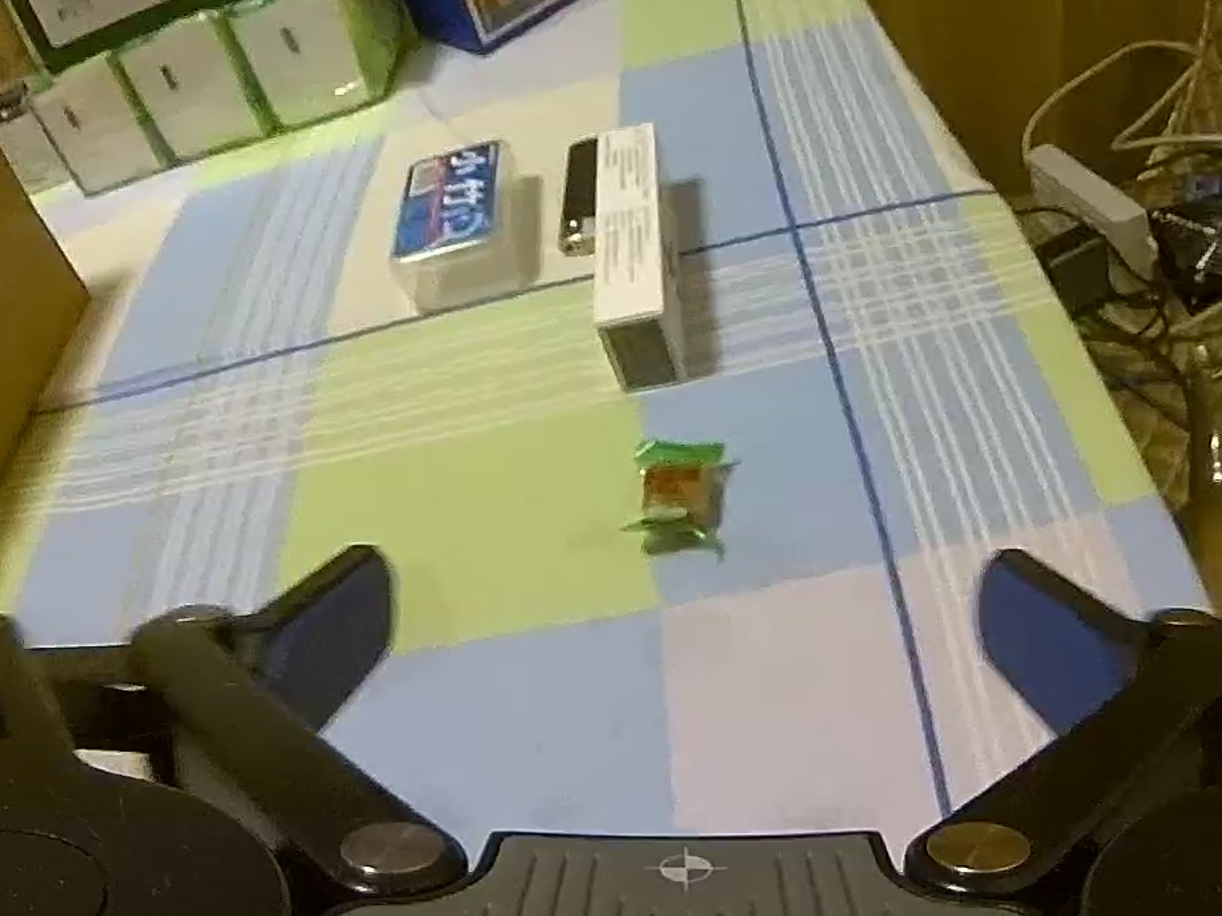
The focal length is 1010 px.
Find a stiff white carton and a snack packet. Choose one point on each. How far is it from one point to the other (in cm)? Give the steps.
Stiff white carton: pixel (641, 253), depth ≈ 39.2 cm
Snack packet: pixel (681, 493), depth ≈ 33.5 cm
Offset in the image plane ≈ 8.6 cm
Depth offset = 39.2 - 33.5 = 5.7 cm
Straight-line distance = √(offset in the image plane² + depth offset²) = √(8.6² + 5.7²) = 10.3 cm
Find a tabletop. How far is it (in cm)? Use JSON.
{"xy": [781, 733], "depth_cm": 27.7}
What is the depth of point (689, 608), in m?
0.317
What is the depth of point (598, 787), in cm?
27.5
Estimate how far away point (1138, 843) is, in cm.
5.4
